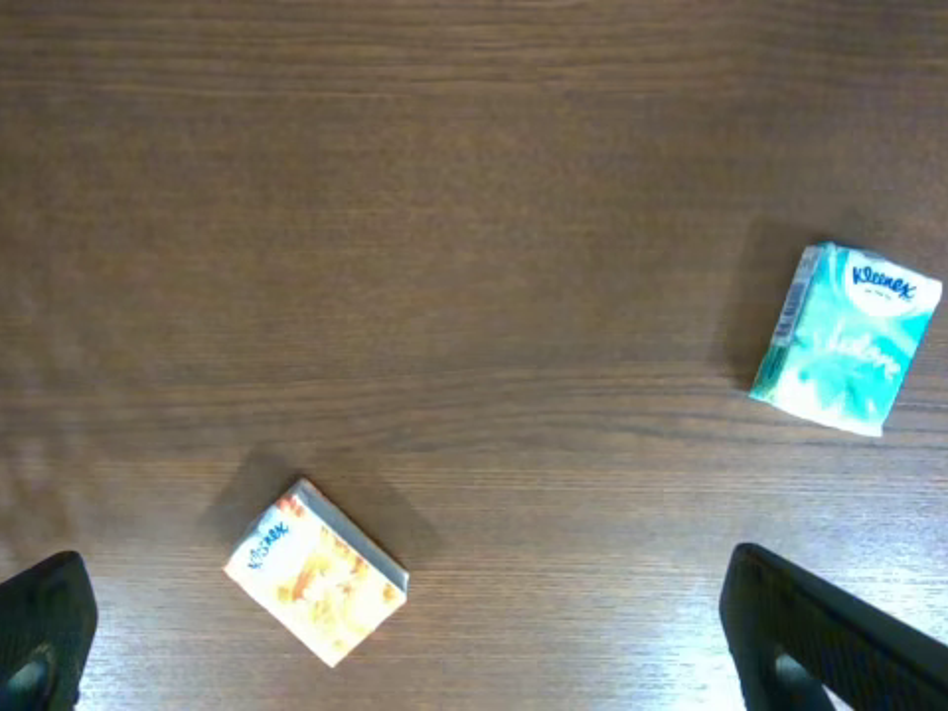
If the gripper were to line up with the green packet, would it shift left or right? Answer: right
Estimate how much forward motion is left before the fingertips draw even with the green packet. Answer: 188 millimeters
